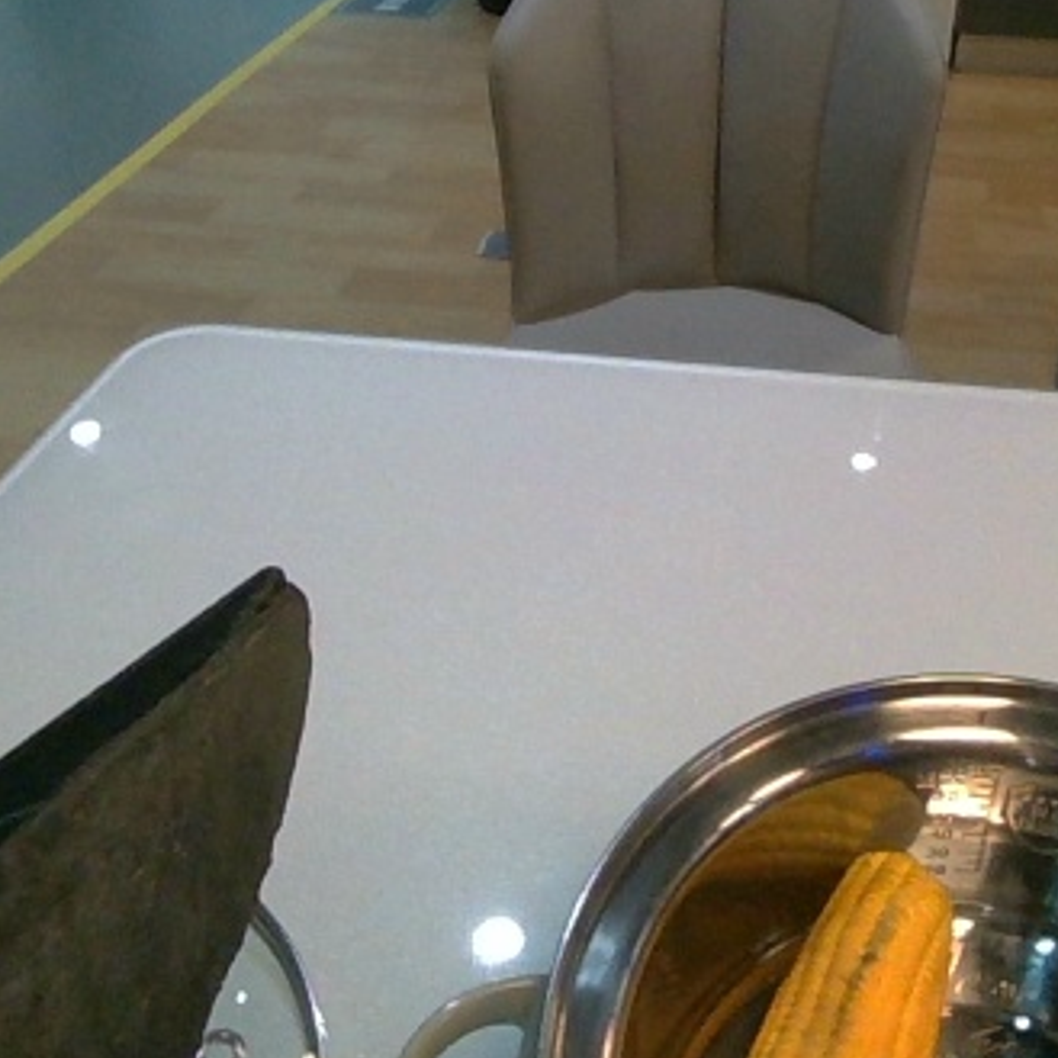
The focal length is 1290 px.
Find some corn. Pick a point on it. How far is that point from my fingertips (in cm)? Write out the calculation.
Where the fingertips would meet: at (827, 627), depth ≈ 10.2 cm
Corn: at (850, 1037), depth ≈ 32.4 cm
Ahead = object depth - fingertip depth = 32.4 - 10.2 = 22.2 cm
Right of the fingertips ≈ 2.6 cm
Down from the fingertips ≈ 15.1 cm
Total distance = sqrt(ahead^2 + right^2 + down^2) = sqrt(22.2^2 + 2.6^2 + 15.1^2) = 27.0 cm
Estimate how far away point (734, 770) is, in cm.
36.2
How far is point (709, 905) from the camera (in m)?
0.36
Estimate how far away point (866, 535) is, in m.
0.67
